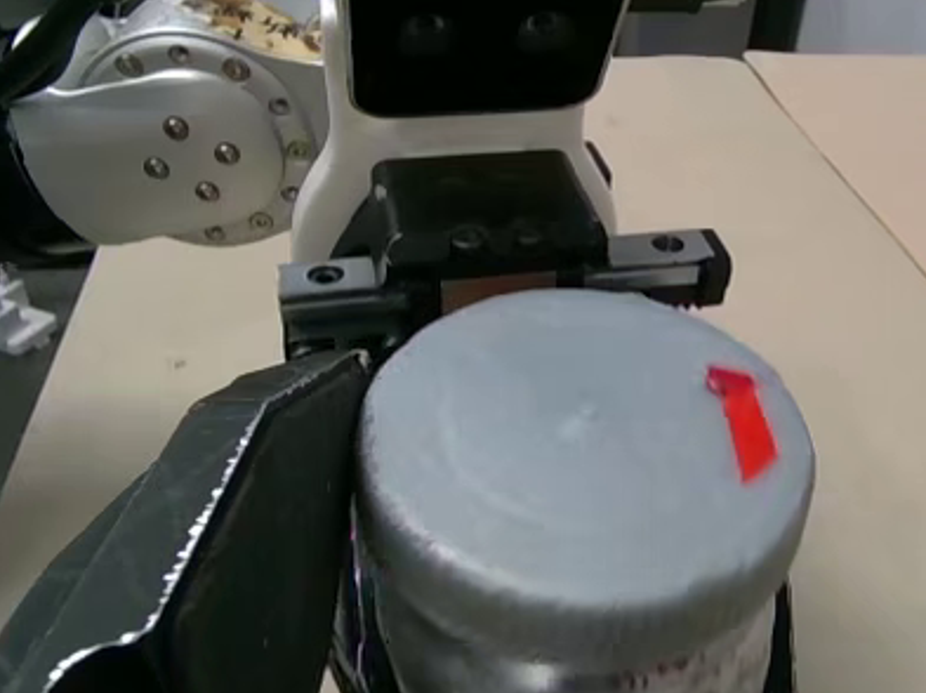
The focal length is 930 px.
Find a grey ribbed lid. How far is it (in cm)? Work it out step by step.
Position in the image: (557, 505)
Opposite edges: (361, 459), (810, 498)
Apparent span = √((810 − 361)² + (498 − 459)²) = 451 px
True span ≈ 4.3 cm
Distance from the camera = focal length × true span / apparent span = 930 × 4.3 / 451 = 8.9 cm
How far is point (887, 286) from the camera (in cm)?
45.6
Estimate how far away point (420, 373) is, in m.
0.100
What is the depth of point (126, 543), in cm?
6.2
